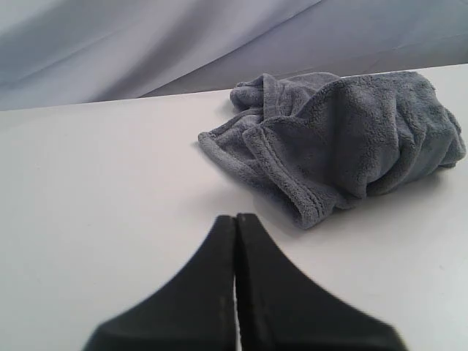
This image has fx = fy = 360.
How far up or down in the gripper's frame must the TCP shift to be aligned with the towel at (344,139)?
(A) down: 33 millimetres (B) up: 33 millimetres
A
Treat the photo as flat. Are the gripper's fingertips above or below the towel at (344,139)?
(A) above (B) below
B
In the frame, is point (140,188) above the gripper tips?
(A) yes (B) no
A
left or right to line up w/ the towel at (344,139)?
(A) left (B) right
B
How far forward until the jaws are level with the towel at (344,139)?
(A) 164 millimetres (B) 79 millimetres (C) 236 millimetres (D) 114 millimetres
C
